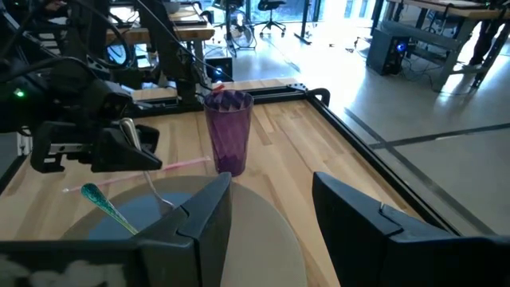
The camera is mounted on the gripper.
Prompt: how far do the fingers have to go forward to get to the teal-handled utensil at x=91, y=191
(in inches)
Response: 8.5 in

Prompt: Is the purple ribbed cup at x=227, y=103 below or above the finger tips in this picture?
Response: above

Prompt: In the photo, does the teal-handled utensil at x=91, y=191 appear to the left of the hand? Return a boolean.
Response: true

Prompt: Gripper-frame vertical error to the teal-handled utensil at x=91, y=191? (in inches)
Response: down 5.4 in

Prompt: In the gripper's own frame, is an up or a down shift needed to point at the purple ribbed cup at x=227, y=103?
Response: down

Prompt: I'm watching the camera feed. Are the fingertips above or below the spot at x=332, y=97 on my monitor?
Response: below

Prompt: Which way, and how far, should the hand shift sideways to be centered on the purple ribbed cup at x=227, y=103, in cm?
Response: left 6.0 cm

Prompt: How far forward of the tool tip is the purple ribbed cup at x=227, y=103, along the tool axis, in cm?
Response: 39.8 cm

